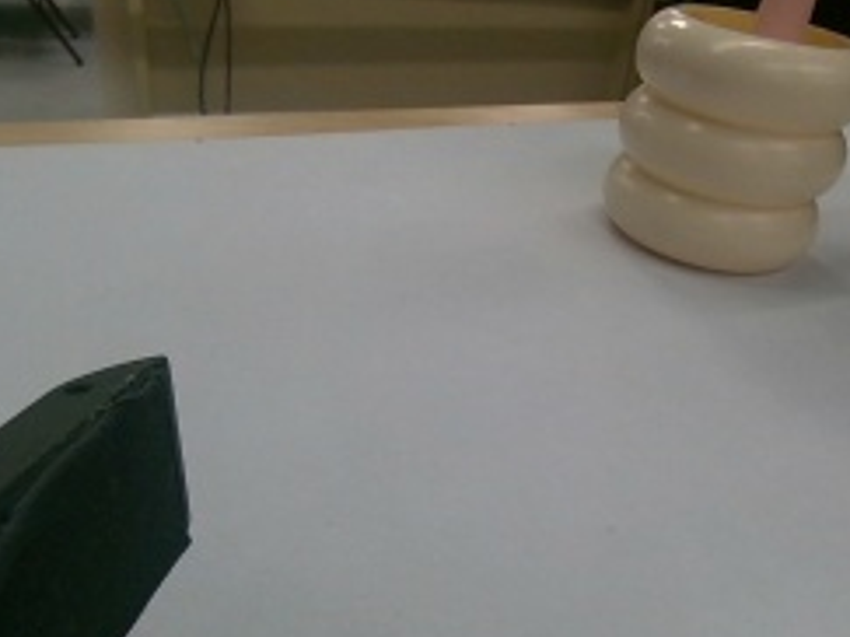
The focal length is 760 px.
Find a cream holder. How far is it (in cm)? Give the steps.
Pixel: (736, 117)
Edge pixels: (706, 268), (763, 40)
Apparent span = sqrt((763 - 706)^2 + (268 - 40)^2) = 235 px
Actual span ≈ 9.5 cm
Distance from the camera = focal length * actual span / apparent span = 760 * 9.5 / 235 = 30.7 cm
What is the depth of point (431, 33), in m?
1.65
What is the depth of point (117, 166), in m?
0.35
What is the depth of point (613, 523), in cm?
20.7
